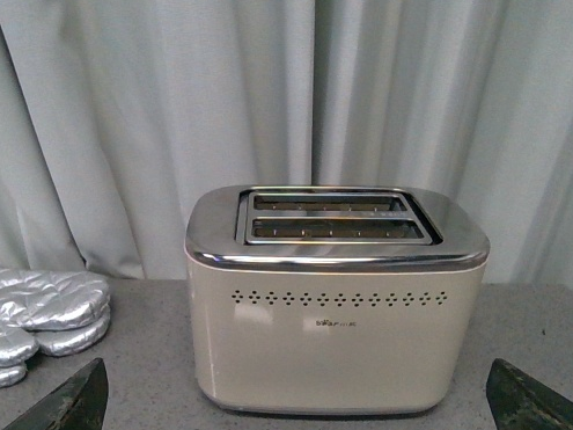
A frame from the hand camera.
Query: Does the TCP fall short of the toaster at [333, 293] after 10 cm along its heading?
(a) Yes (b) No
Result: (a) Yes
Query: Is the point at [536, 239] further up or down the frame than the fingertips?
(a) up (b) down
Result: (a) up
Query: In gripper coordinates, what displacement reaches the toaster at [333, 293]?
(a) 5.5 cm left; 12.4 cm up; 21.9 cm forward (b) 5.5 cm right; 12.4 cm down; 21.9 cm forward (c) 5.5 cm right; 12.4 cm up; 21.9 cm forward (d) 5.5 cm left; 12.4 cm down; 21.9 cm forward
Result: (b) 5.5 cm right; 12.4 cm down; 21.9 cm forward
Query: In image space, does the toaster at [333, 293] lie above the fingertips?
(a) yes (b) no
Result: (a) yes
